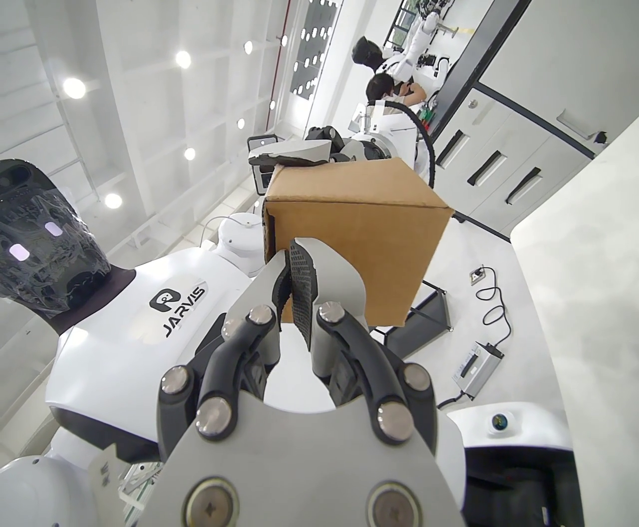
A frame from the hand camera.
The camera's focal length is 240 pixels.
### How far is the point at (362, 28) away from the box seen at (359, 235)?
approx 748 cm

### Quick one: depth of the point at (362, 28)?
I'd say 524 cm.

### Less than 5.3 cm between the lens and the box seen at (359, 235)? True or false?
false

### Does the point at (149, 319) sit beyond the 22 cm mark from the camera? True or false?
true

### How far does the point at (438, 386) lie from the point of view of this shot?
Estimated at 145 cm.

